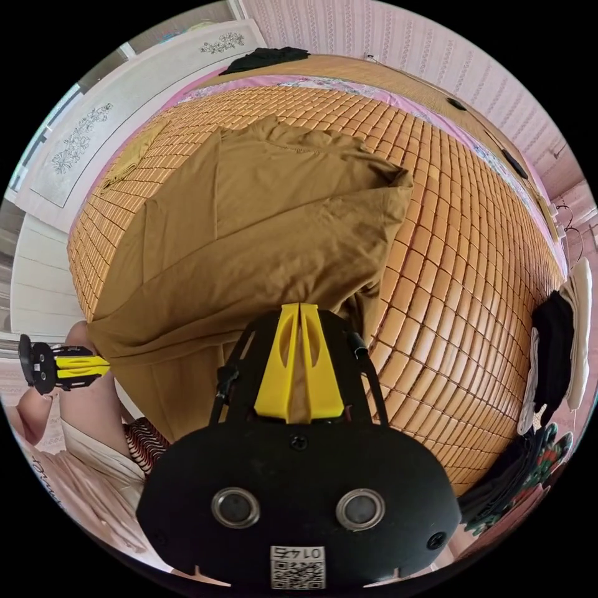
point (x=449, y=361) distance from lens (mm) = 166
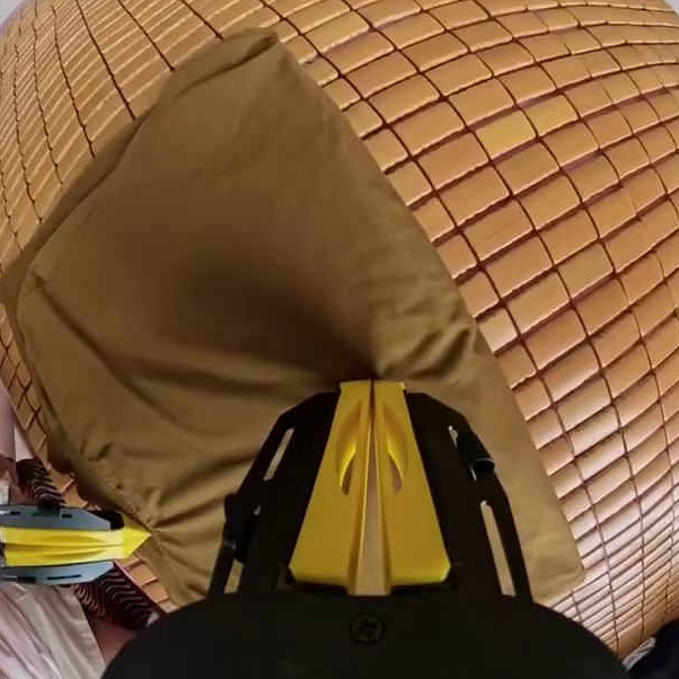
point (x=626, y=328) distance from lens (mm) = 162
